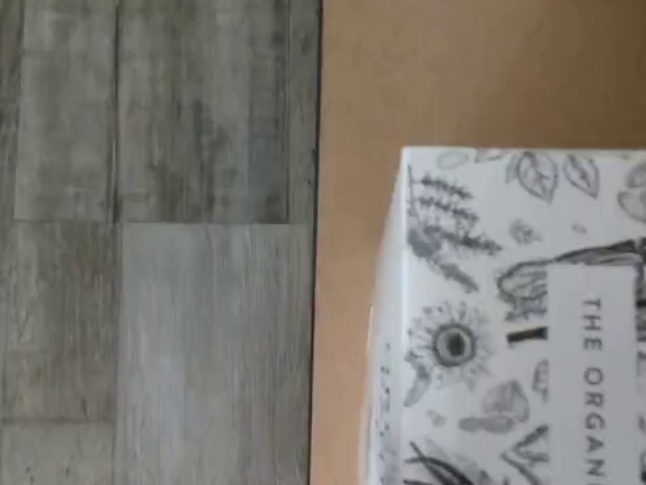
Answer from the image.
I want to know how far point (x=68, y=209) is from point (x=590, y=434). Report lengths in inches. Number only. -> 13
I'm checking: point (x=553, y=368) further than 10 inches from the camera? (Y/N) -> N
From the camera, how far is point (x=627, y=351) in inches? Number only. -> 5
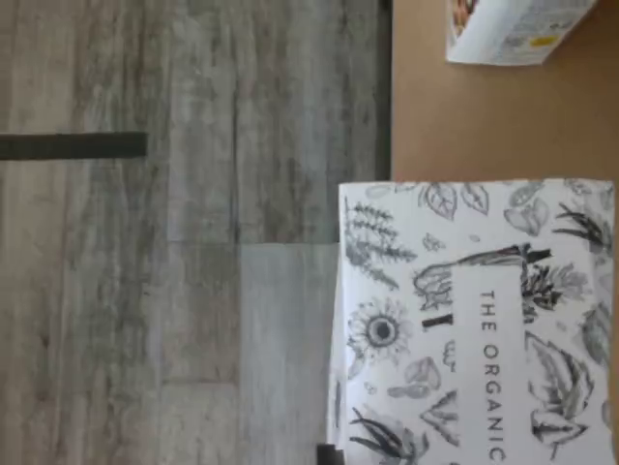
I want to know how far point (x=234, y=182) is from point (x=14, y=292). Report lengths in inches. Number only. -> 7
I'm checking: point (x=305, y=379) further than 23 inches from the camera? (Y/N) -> N
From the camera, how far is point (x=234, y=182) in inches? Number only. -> 17
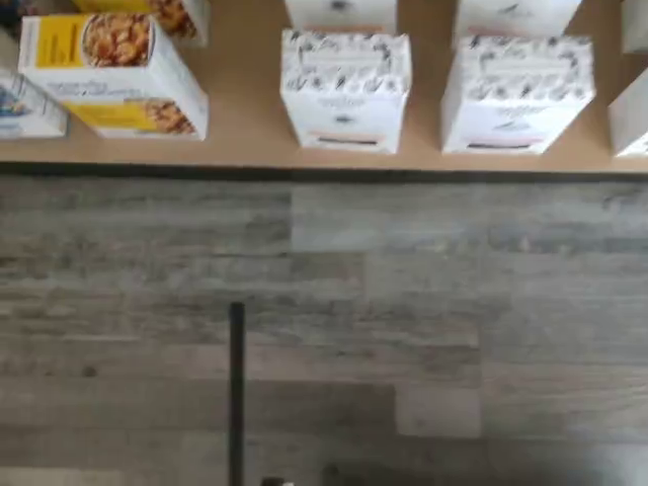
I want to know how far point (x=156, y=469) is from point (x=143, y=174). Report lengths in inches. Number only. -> 15
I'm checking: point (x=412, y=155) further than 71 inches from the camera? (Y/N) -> N
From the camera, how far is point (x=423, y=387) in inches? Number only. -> 31
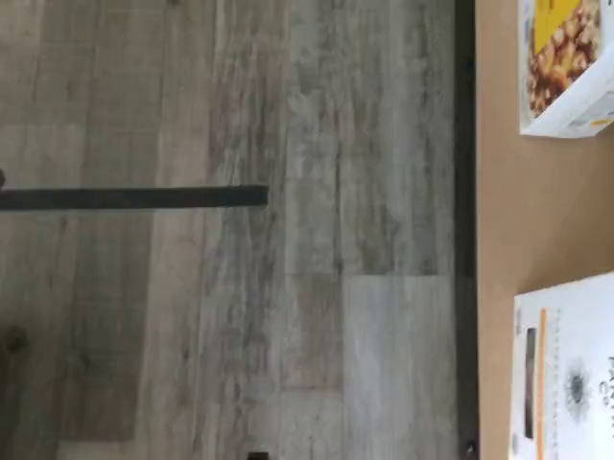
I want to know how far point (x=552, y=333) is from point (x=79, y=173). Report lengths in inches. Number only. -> 16
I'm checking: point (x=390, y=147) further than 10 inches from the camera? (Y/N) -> Y
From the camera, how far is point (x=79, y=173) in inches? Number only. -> 21
